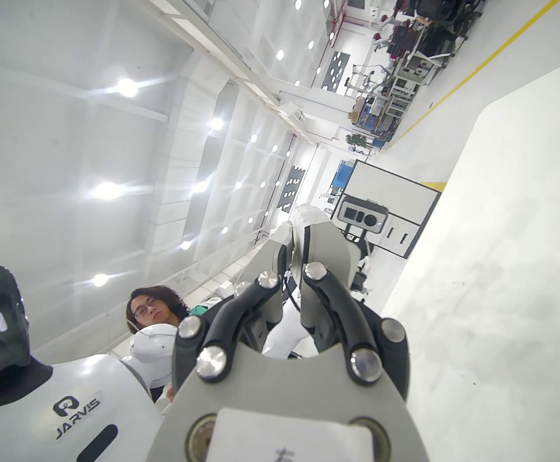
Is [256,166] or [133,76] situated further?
[256,166]

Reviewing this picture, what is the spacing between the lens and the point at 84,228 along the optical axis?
9.366ft

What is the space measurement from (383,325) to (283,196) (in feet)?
21.14

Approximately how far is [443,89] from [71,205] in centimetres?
567.7

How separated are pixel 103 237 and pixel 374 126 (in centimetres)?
632.0

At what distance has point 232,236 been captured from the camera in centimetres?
624.9

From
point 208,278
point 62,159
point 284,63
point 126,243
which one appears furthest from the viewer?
point 208,278

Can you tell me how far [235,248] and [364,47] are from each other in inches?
264.58

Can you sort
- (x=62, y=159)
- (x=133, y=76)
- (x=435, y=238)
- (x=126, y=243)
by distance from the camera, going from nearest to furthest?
(x=435, y=238)
(x=62, y=159)
(x=133, y=76)
(x=126, y=243)

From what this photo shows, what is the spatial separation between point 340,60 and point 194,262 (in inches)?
270.67

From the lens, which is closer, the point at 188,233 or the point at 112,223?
the point at 112,223

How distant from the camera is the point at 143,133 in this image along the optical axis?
3.06m

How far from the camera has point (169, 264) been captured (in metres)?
4.68

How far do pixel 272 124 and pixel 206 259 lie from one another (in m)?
4.23

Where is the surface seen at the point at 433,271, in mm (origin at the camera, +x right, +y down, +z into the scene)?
(300, 105, 412)

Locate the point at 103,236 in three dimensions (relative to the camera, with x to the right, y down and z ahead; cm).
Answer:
(-291.2, 27.5, 318.2)

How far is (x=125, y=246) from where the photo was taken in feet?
11.85

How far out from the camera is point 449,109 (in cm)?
260.6

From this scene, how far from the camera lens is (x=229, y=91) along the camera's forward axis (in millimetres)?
4134

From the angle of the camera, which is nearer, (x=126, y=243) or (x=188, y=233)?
(x=126, y=243)

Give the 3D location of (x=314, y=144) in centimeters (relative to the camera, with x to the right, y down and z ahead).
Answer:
(91.8, -222.2, 618.3)

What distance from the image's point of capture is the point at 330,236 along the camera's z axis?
103 mm

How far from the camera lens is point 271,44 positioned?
426.2cm
